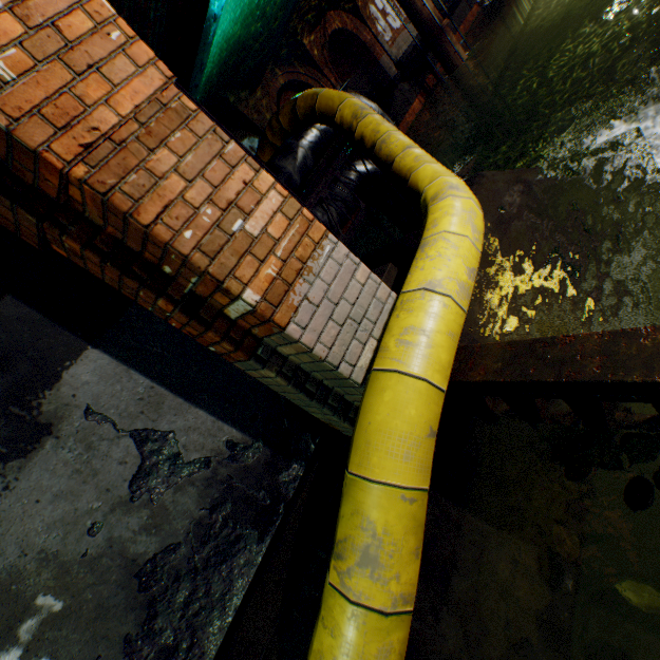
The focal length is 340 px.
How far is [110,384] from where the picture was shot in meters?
1.87

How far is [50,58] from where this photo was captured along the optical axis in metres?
1.29

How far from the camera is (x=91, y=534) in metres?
1.76

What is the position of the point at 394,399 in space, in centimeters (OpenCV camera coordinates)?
(31, 33, 161)

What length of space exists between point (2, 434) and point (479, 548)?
96.9 inches

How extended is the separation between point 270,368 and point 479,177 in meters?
3.23

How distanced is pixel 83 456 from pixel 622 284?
3368 millimetres

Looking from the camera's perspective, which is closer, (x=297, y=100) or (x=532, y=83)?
(x=297, y=100)

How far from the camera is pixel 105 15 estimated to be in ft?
4.62

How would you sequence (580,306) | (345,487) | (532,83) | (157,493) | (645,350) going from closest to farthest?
(645,350) < (345,487) < (157,493) < (580,306) < (532,83)

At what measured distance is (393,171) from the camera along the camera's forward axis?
3532 millimetres

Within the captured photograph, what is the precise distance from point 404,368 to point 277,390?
0.97m

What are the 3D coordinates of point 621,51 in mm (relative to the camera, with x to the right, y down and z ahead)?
(11827, -11305, 13749)

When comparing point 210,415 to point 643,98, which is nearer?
point 210,415

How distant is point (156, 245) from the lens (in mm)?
1538

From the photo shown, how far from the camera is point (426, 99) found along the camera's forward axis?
16242 mm

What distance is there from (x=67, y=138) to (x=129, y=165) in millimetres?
211

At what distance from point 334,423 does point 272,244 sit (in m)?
1.30

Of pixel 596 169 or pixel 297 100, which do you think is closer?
pixel 596 169

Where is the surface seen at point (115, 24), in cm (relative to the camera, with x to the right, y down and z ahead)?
(-90, -128, 143)

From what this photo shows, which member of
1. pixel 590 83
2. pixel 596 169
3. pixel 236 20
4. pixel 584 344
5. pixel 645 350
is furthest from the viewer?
pixel 590 83

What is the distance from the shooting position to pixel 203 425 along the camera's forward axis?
2.11m

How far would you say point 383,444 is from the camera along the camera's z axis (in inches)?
60.8
